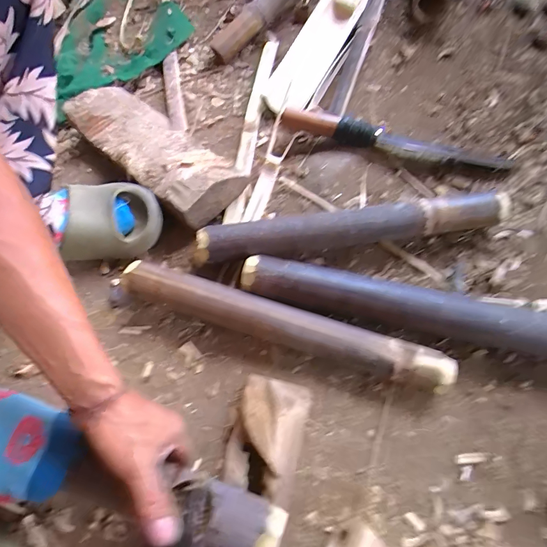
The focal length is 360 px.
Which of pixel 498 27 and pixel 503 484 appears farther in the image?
pixel 498 27

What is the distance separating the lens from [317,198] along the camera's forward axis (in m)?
0.492

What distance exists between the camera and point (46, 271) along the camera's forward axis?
0.854ft

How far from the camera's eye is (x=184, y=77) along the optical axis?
2.037 ft

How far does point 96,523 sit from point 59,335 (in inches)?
9.23

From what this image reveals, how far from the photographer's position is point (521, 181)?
19.62 inches

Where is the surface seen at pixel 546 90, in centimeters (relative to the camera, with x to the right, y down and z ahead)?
(43.6, -29.3, 57.1)

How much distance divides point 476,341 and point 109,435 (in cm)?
38.1

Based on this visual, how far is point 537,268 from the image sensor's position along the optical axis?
0.446m

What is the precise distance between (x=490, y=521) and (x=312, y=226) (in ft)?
1.162

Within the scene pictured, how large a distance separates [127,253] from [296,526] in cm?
37.3

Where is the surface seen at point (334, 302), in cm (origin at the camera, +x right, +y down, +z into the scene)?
(7.0, 3.3, 40.8)

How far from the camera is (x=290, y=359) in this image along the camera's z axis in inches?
16.53

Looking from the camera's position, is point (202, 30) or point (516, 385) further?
point (202, 30)

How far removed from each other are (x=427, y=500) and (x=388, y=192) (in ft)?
1.233

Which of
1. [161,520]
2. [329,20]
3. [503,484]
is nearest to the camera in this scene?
[161,520]

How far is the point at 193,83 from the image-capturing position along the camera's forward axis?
2.013 ft

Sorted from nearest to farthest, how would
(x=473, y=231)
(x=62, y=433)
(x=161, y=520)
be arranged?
(x=161, y=520) → (x=62, y=433) → (x=473, y=231)

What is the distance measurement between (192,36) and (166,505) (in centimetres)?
74.0

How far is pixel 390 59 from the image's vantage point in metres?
0.608

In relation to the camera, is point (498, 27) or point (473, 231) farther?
point (498, 27)

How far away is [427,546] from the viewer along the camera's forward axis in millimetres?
342

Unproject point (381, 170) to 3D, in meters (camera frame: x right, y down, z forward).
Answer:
(0.157, -0.149, 0.518)
